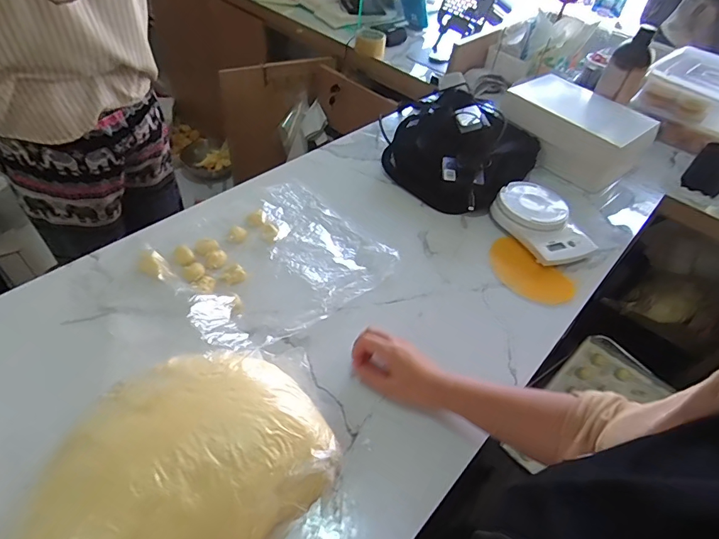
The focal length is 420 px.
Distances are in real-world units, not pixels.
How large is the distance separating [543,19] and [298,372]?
1.211m

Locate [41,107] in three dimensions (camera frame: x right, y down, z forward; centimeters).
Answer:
(-56.4, -28.8, 74.9)

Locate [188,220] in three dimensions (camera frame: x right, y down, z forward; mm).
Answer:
(-287, -83, 710)

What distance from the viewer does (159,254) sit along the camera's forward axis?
25.12 inches

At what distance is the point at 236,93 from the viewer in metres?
1.368

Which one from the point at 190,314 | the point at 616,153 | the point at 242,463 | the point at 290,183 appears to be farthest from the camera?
the point at 616,153

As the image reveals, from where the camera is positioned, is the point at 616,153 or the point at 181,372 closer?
the point at 181,372

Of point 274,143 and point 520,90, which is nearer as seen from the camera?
point 520,90

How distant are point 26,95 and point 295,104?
0.800 metres

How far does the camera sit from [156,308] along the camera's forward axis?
57.4cm

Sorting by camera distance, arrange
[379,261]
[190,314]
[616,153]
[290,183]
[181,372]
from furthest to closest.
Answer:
[616,153]
[290,183]
[379,261]
[190,314]
[181,372]

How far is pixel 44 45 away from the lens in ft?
2.233

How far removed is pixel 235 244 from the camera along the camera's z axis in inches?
26.90

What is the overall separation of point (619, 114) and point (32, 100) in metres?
1.182

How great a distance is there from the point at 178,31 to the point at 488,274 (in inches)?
58.66

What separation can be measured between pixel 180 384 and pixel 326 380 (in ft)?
0.572

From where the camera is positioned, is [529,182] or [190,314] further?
[529,182]

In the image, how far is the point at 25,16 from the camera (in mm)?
634

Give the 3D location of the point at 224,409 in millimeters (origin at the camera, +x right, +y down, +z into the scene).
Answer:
(-141, 146, 440)

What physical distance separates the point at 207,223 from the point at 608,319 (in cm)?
114.3

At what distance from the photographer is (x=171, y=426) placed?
421 mm

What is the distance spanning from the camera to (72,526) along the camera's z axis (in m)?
0.364

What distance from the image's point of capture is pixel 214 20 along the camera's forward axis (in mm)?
1478
